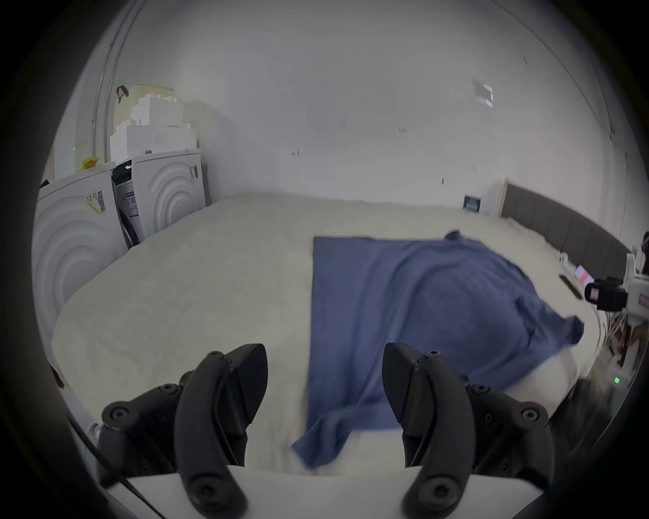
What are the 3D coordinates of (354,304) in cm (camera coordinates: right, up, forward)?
(4.6, -6.9, 29.4)

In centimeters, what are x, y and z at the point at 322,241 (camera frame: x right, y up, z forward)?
(-0.6, 4.8, 48.5)

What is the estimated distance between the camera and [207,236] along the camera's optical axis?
499mm

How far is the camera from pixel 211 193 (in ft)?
3.648

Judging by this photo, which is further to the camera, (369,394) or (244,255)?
(244,255)

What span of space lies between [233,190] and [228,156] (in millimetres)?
229

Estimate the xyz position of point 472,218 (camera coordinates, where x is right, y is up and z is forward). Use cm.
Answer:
(87.5, 25.1, 90.3)

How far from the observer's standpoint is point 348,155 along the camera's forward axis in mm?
1022

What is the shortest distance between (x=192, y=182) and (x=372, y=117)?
1.106 metres

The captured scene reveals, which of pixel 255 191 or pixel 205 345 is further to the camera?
pixel 255 191

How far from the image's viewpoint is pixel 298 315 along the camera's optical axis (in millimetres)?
269

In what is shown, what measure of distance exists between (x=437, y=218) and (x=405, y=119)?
2.161 ft

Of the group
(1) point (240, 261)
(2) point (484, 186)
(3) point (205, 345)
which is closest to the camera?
(3) point (205, 345)

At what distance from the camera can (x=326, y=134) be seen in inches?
37.89

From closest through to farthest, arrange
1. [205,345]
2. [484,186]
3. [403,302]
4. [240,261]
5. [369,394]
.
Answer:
[369,394]
[205,345]
[403,302]
[240,261]
[484,186]

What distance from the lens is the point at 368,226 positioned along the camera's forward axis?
61.6cm

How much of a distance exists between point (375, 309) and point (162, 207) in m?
0.951

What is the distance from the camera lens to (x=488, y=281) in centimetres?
33.4

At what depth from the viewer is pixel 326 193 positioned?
3.721 feet

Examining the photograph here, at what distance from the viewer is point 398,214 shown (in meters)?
0.809

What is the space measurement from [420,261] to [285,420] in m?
0.403

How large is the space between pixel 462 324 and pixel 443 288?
0.092 m

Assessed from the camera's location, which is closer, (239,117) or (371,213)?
(371,213)
